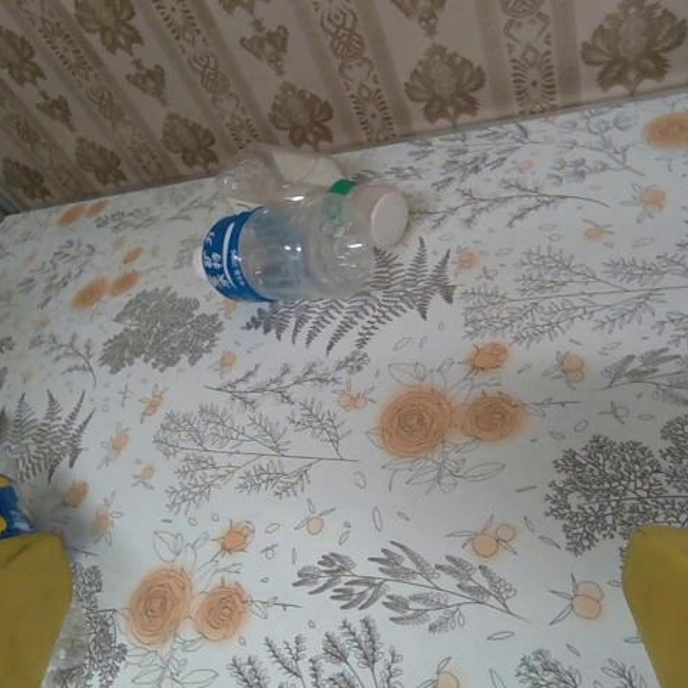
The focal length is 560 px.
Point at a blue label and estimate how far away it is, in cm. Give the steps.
Position in the image: (222, 258)
Opposite edges: (223, 219), (240, 300)
Span in pixels = √((240 - 223)² + (300 - 219)²) = 83 px
Actual span ≈ 5.9 cm
Depth = focal length · actual span / span in pixels = 560 · 5.9 / 83 = 39.8 cm
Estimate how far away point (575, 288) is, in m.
0.325
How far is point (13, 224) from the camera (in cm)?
71.0
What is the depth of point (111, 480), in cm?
37.5
